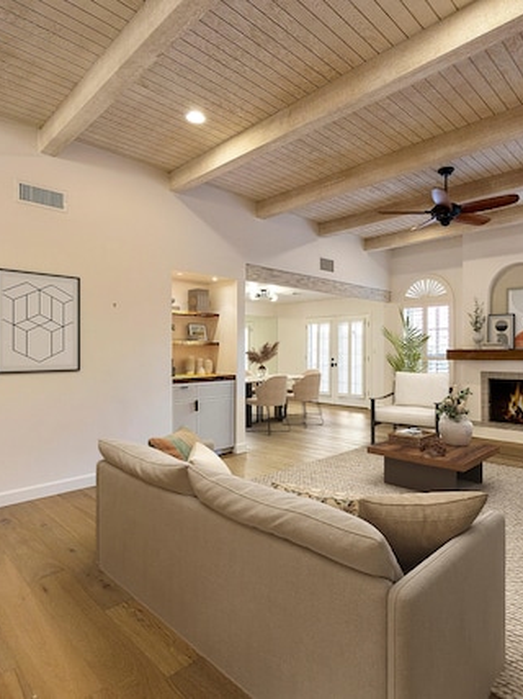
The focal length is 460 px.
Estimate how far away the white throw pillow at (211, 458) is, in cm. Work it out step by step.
Edge pixels: (189, 455), (232, 473)
Actual span ~ 24.0 cm
Span in pixels = sqrt((232 - 189)**2 + (473 - 455)**2) = 47 px
Depth = focal length * actual span / span in pixels = 460 * 24.0 / 47 = 234.9 cm
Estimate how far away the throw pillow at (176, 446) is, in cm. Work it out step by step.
Edge pixels: (148, 439), (189, 457)
Actual span ~ 24.7 cm
Span in pixels = sqrt((189 - 148)**2 + (457 - 439)**2) = 45 px
Depth = focal length * actual span / span in pixels = 460 * 24.7 / 45 = 252.5 cm
